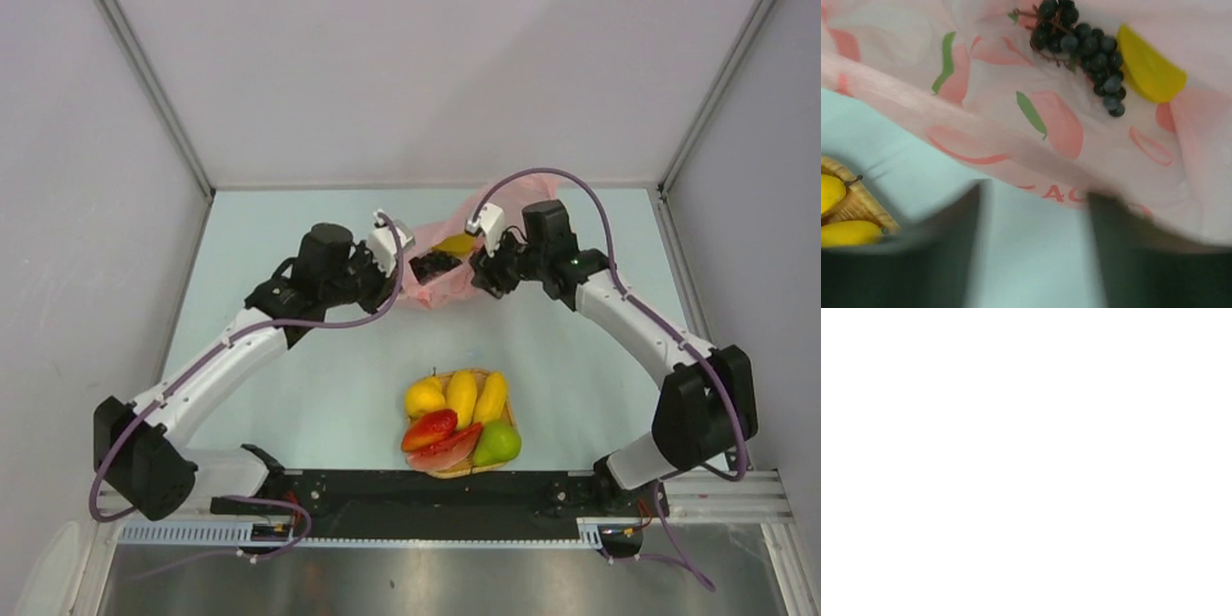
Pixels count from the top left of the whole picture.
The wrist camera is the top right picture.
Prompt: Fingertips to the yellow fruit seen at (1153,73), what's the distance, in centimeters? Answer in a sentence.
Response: The separation between the fingertips and the yellow fruit seen at (1153,73) measures 23 centimeters.

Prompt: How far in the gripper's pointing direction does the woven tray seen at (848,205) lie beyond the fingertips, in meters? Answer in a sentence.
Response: The woven tray seen at (848,205) lies ahead of the gripper tips, along the gripper axis, by 0.06 meters.

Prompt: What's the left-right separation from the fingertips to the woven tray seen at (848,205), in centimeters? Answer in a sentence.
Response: Relative to the jaws, the side-to-side position of the woven tray seen at (848,205) is 18 centimeters to the left.

